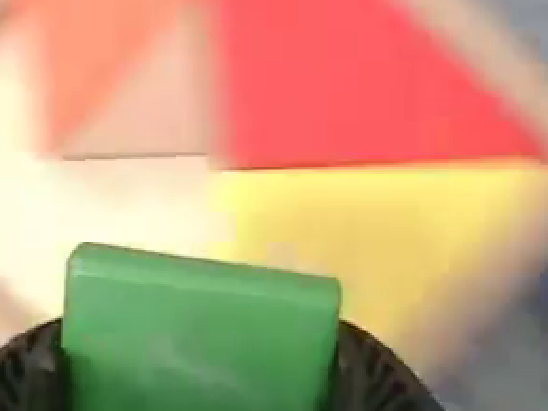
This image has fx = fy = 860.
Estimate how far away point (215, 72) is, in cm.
16.9
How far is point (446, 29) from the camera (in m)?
0.17
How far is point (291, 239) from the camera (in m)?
0.17
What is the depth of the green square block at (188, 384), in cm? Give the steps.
Real span: about 3.4 cm
Edges: (71, 366), (320, 406)
Span in pixels = sqrt((320 - 71)^2 + (406 - 366)^2) = 252 px
Depth = focal length * real span / span in pixels = 860 * 3.4 / 252 = 11.6 cm
